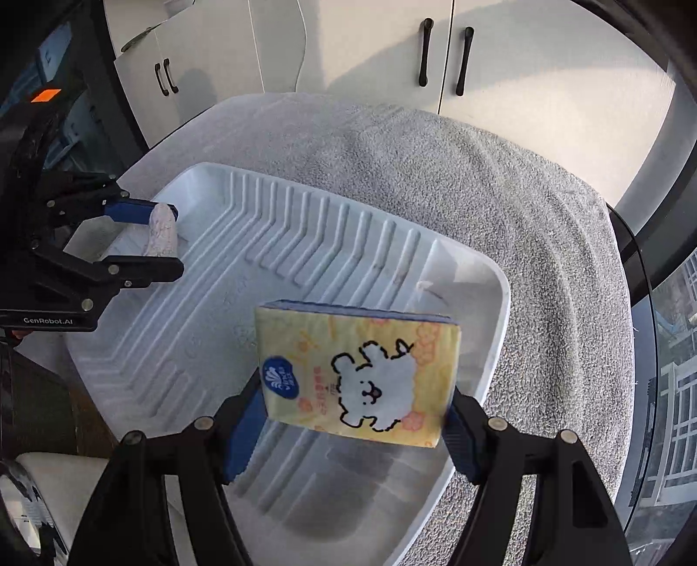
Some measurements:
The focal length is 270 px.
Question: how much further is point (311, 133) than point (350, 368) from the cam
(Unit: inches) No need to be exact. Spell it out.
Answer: Seven inches

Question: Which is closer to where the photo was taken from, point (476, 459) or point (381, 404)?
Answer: Point (476, 459)

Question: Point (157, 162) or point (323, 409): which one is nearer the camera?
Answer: Point (323, 409)

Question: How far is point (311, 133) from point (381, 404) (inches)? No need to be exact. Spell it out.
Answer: Eleven inches

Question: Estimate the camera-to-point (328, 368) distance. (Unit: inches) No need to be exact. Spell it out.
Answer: Four inches

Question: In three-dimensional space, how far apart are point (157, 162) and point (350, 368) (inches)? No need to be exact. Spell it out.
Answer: Sixteen inches

